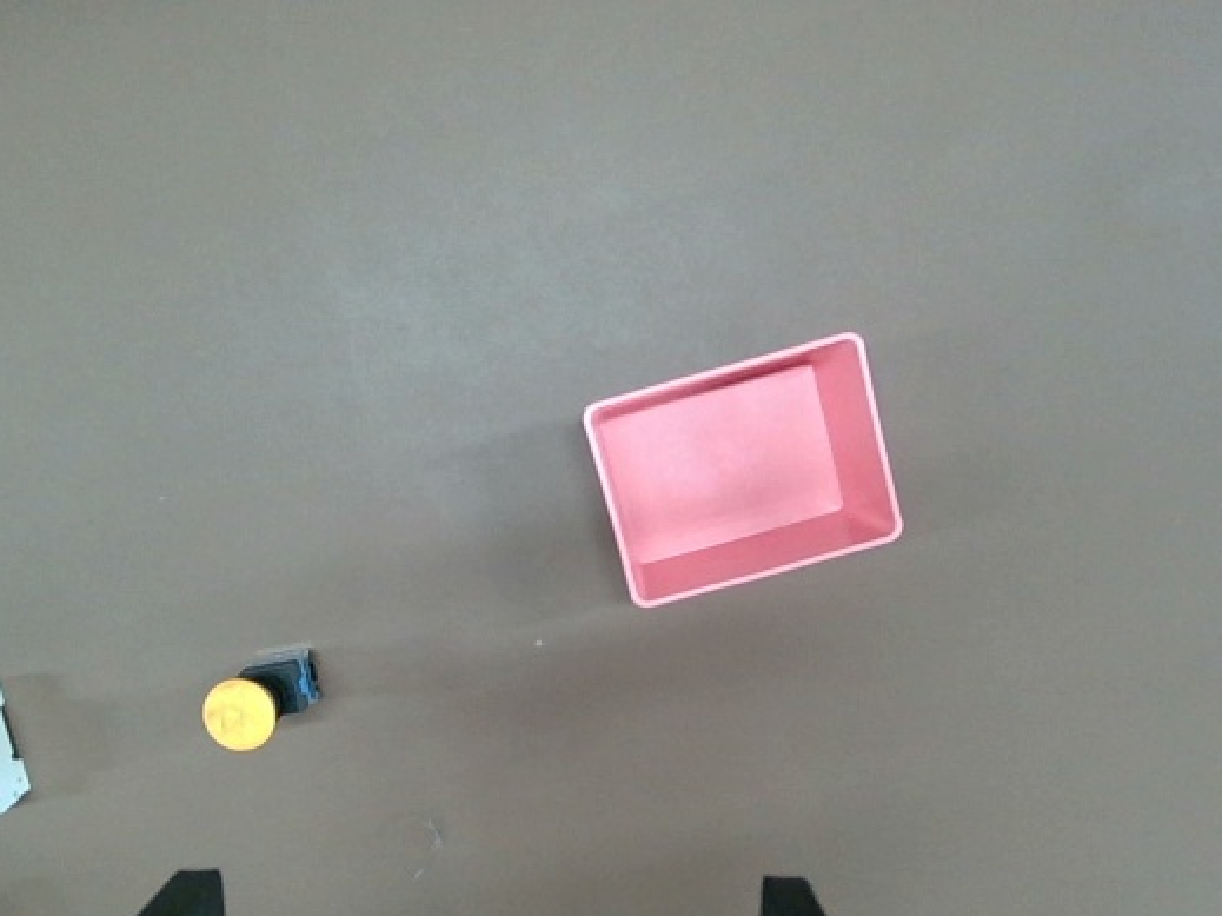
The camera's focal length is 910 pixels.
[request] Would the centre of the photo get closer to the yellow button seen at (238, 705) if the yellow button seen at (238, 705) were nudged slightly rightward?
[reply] Yes
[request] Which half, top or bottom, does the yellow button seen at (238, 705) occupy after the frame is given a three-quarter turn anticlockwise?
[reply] Top
